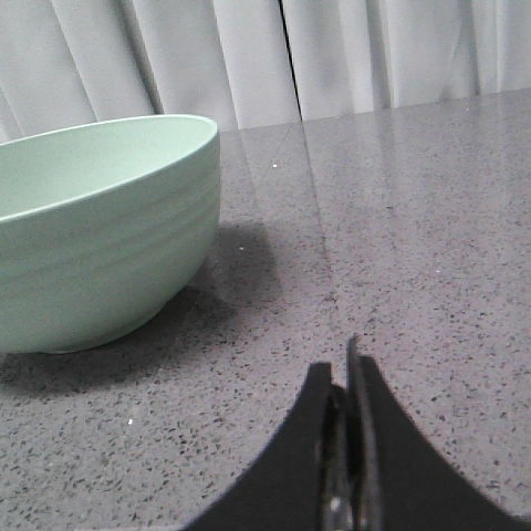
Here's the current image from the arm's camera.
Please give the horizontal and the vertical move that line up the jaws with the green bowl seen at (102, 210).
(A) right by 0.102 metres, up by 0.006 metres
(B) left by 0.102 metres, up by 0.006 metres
B
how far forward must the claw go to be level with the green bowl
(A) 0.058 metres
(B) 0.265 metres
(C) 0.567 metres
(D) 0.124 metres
D
